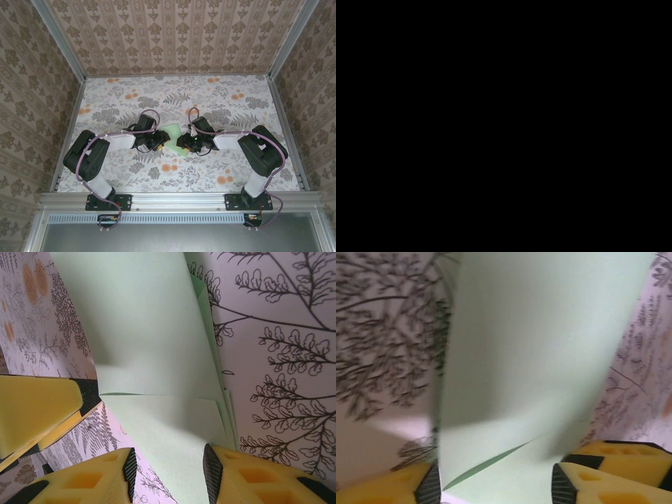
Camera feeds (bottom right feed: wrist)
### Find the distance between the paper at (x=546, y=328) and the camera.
About 11 centimetres.

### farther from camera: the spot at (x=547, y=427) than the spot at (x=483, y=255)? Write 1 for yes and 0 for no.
1

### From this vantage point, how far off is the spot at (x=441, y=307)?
About 8 centimetres.

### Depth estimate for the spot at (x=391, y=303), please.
About 7 centimetres.

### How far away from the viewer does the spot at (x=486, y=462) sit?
About 12 centimetres.

